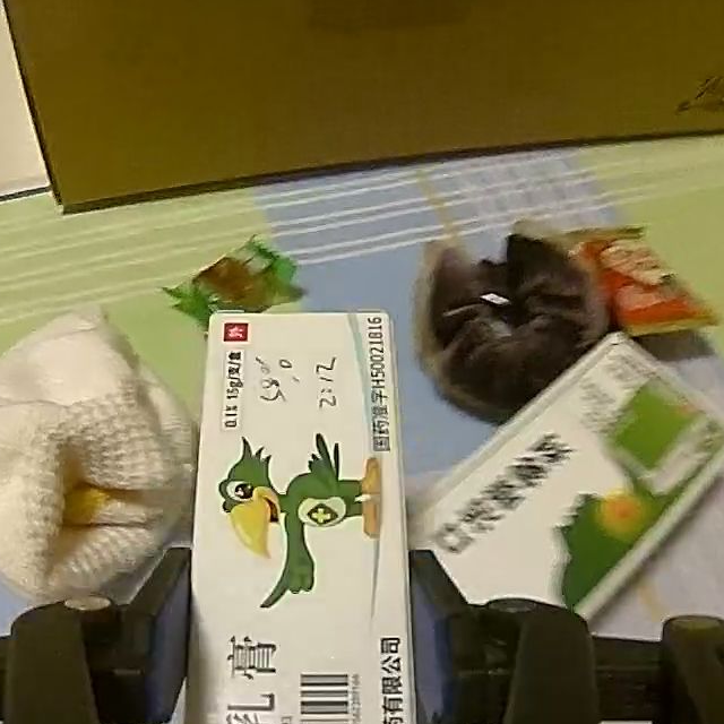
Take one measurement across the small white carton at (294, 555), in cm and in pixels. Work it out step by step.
Physical size ≈ 3.7 cm
Edge pixels: (193, 556), (405, 555)
Size in the image = √((405 - 193)² + (556 - 555)²) = 212 px
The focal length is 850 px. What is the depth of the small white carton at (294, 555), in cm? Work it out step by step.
Distance = focal length · physical size / size in the image = 850 · 3.7 / 212 = 14.8 cm
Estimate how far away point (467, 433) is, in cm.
27.6
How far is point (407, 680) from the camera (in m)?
0.13
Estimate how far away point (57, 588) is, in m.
0.20
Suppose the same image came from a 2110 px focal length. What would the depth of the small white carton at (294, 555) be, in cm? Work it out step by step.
Distance = focal length · physical size / size in the image = 2110 · 3.7 / 212 = 36.8 cm
